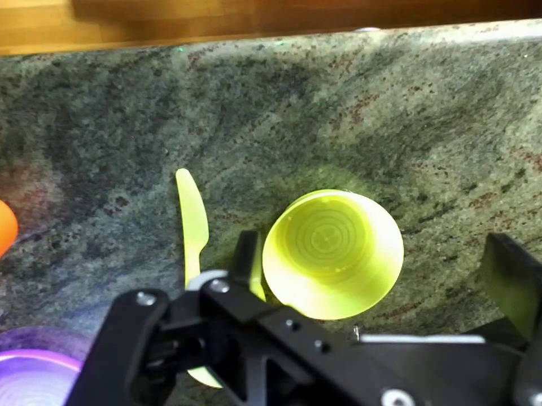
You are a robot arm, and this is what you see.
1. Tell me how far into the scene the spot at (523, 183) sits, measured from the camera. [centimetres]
37.9 cm
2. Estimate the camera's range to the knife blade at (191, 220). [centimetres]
38.3 cm
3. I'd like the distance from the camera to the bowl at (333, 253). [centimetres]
39.5 cm
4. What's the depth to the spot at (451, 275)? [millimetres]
409 mm
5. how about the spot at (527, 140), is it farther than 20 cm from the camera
Yes
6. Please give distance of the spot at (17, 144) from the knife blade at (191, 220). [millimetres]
156 mm
